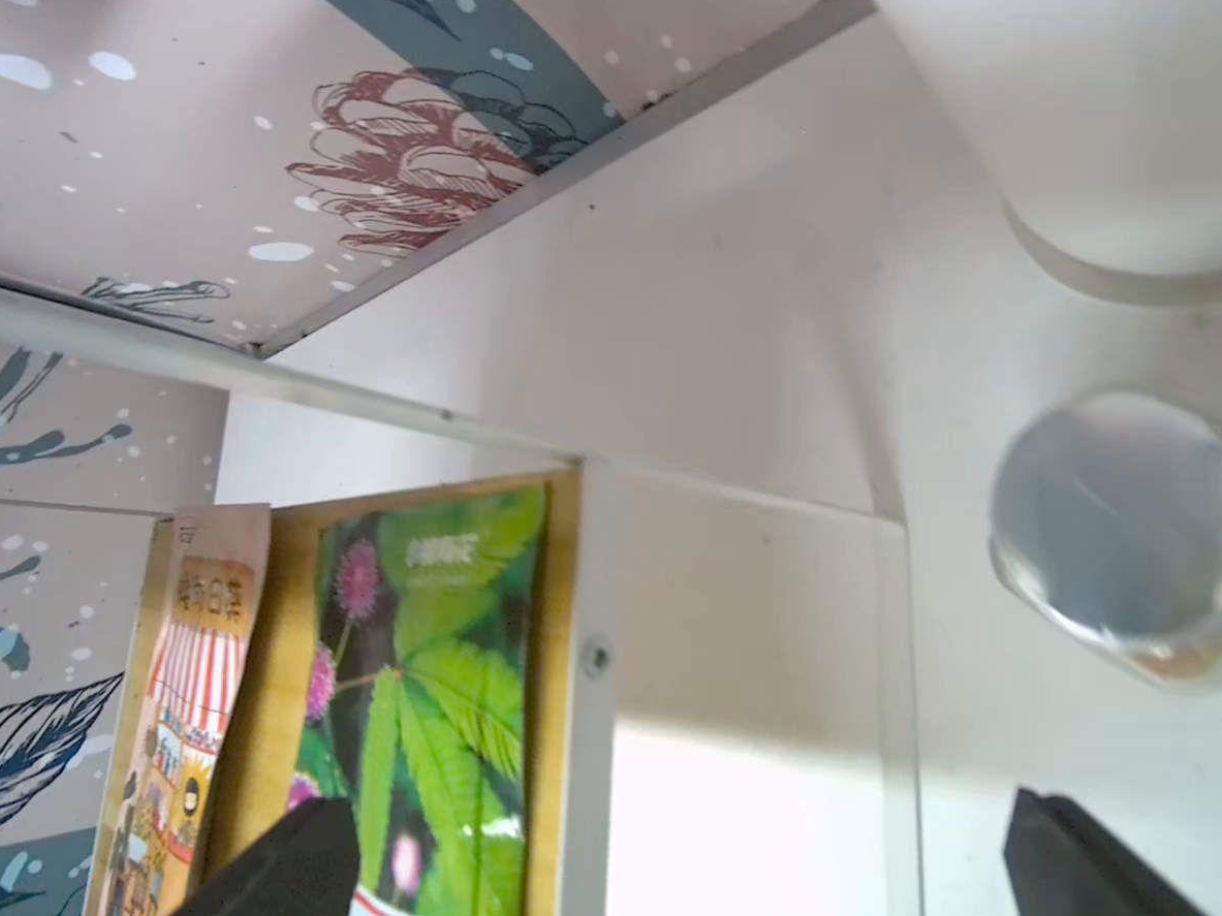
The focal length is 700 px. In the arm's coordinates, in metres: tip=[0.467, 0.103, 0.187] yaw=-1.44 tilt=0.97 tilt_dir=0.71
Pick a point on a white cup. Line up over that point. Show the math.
White cup: at (1194, 12)
Going straight down, the gripper lands at: (1017, 738)
Error right in the picture ≈ 0.074 m
Error up in the picture ≈ 0.109 m
Picture right, in the arm's axes = (cos(yaw), sin(yaw)) = (cos(-1.44), sin(-1.44)) = (0.130, -0.991)
Picture up, in the arm's axes = (-sin(yaw), cos(yaw)) = (0.991, 0.130)
Move = error right * picture right + error up * picture up = 0.074 * (0.130, -0.991) + 0.109 * (0.991, 0.130) = (0.118, -0.059) m
Target = tip + move = (0.467, 0.103) + (0.118, -0.059) = (0.585, 0.044) m
Distance to move = sqrt(0.118^2 + (-0.059)^2) = 0.132 m
Lined up before the move (within 0.02 m)? 0.132 >= 0.02, so no
